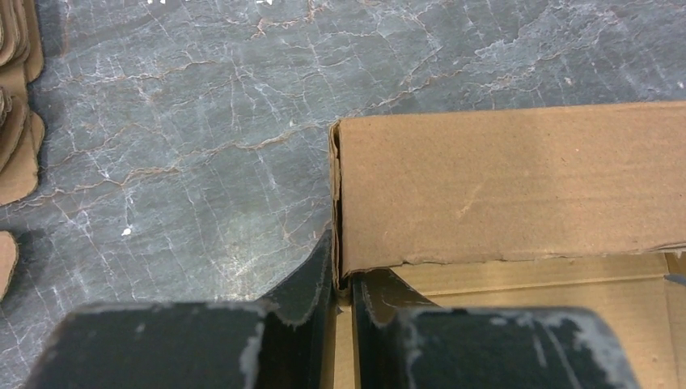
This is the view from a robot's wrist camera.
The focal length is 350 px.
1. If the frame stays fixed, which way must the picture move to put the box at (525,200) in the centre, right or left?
left
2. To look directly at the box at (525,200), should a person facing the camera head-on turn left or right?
left
